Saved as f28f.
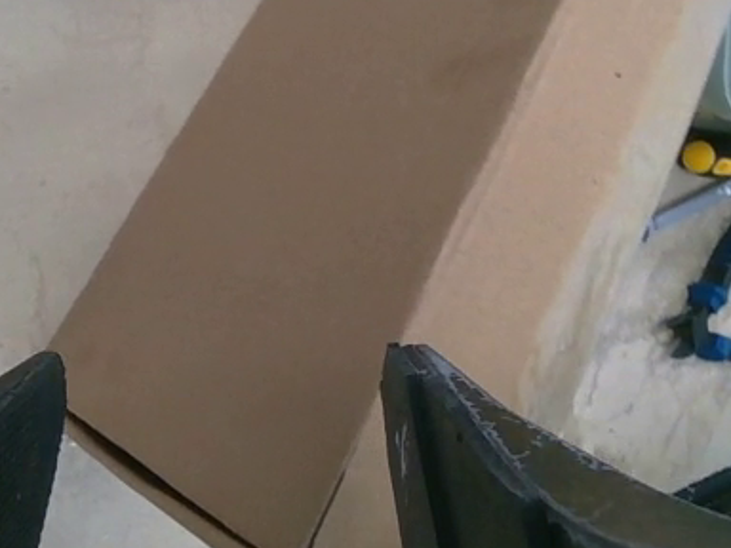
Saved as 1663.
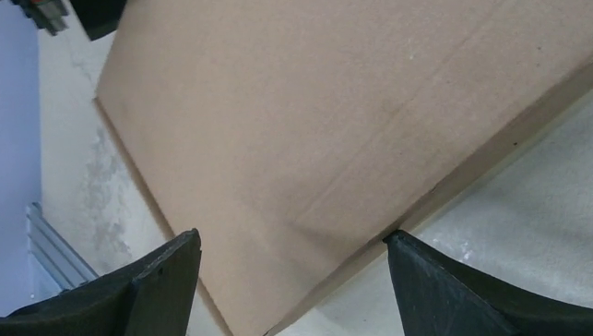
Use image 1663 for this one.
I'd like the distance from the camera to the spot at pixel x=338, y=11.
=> Approximately 13.1 centimeters.
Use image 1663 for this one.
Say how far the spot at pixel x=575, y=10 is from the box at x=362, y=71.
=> Approximately 5.8 centimeters.
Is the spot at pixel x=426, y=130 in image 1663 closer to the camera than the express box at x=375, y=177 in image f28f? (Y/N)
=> Y.
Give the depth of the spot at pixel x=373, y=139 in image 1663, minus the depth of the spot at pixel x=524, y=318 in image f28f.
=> -8.4 centimeters.
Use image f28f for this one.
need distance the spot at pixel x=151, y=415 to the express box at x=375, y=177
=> Approximately 9.8 centimeters.
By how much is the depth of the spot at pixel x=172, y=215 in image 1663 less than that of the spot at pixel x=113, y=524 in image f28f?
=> 13.2 centimeters.
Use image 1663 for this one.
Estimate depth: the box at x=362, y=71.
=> Approximately 12.8 centimeters.
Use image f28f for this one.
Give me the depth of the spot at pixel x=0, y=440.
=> Approximately 10.7 centimeters.
